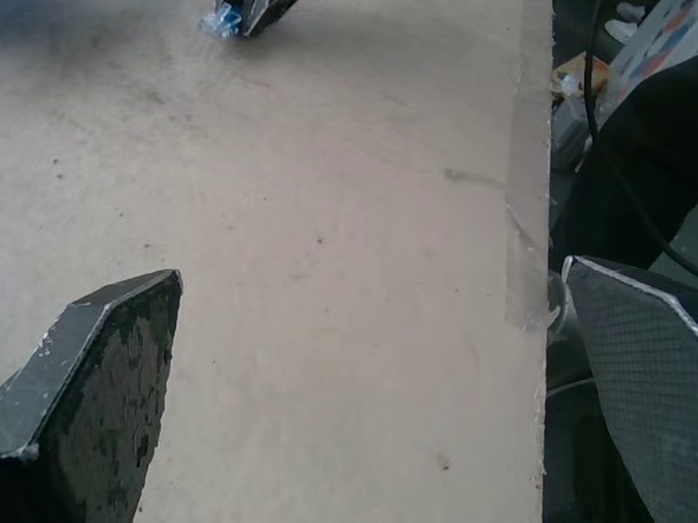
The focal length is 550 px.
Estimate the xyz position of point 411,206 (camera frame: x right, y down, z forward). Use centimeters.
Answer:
(2.6, -2.3, 22.9)

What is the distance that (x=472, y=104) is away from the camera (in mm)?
290

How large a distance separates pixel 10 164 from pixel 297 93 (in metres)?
0.124

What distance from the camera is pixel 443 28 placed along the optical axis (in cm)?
33.3

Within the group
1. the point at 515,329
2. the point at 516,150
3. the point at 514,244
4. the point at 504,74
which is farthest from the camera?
the point at 504,74

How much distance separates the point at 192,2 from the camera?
0.276m

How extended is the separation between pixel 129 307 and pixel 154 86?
182 millimetres

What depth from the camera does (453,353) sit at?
19.0cm

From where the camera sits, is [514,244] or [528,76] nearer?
[514,244]

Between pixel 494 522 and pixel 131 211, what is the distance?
0.153 m

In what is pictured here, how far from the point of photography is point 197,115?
0.228 m

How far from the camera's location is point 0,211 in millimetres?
174

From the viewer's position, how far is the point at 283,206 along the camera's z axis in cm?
21.0

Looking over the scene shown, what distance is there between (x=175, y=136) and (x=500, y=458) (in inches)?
6.59

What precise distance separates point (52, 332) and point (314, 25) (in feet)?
0.860

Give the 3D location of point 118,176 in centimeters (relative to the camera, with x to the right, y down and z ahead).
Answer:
(-8.4, -3.1, 19.7)

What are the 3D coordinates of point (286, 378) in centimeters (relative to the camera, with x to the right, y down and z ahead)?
(-1.9, 3.6, 16.7)

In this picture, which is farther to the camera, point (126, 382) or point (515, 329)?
point (515, 329)

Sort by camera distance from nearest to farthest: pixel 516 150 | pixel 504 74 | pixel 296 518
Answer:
pixel 296 518, pixel 516 150, pixel 504 74

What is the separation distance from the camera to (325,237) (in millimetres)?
206

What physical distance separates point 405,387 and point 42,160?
151 mm

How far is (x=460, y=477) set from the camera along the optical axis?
16.4 cm
